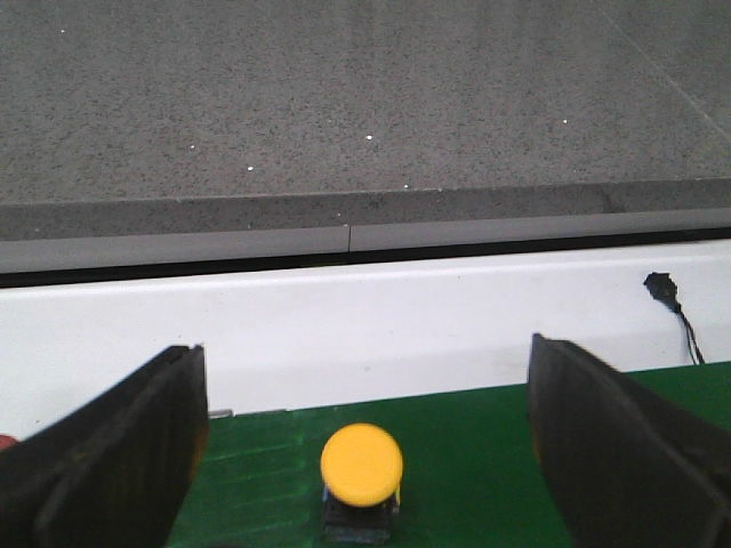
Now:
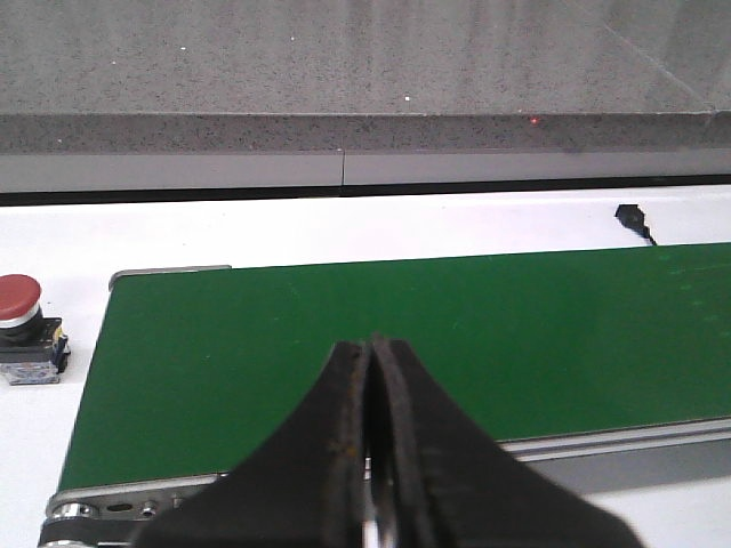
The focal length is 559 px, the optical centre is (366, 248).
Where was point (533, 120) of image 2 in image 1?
[559, 191]
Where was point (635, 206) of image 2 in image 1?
[667, 275]
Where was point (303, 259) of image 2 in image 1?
[308, 356]
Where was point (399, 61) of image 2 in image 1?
[409, 107]
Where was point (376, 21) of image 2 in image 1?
[382, 46]
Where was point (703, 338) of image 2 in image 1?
out of view
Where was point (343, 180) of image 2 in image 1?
[349, 248]
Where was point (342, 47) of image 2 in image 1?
[345, 89]
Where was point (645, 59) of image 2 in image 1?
[680, 97]
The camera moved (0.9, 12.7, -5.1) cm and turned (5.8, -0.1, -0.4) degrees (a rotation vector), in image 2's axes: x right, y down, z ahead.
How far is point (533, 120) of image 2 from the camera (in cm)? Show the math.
Match in image 1: (559, 191)
Lens distortion: small
Corrected for the turn = (559, 191) rotated by (-5.8, 0.1, 0.4) degrees = (559, 249)
Disparity in y = 249 - 120 = 129 px
Pixels from centre = 249 - 248 = 1 px
Depth = (focal length * move down - pixels from centre * move ahead) / disparity = (559 * 12.7 - 1 * (-5.1)) / 129 = (7099.3 - (-5.1)) / 129 = 7104.4 / 129 = 55.1 cm
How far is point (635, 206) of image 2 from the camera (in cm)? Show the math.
Match in image 1: (667, 275)
Lens distortion: small
Corrected for the turn = (667, 275) rotated by (-5.8, 0.1, 0.4) degrees = (671, 334)
Disparity in y = 334 - 206 = 128 px
Pixels from centre = 334 - 248 = 86 px
Depth = (focal length * move down - pixels from centre * move ahead) / disparity = (559 * 12.7 - 86 * (-5.1)) / 128 = (7099.3 - (-438.6)) / 128 = 7537.9 / 128 = 58.9 cm
